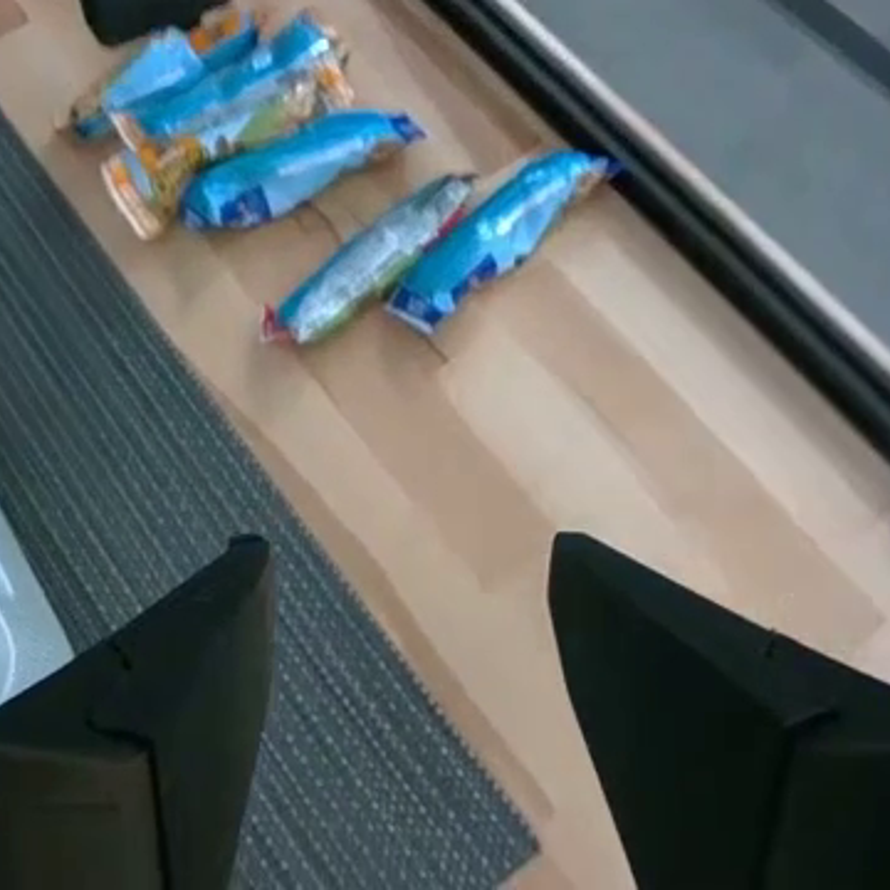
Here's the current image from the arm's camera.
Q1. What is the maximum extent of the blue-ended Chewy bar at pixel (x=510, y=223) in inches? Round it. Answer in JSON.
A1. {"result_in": 5}

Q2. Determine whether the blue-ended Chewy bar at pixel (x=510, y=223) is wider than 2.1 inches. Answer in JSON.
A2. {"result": false}

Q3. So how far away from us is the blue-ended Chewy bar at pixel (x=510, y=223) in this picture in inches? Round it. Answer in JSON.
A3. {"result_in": 15}

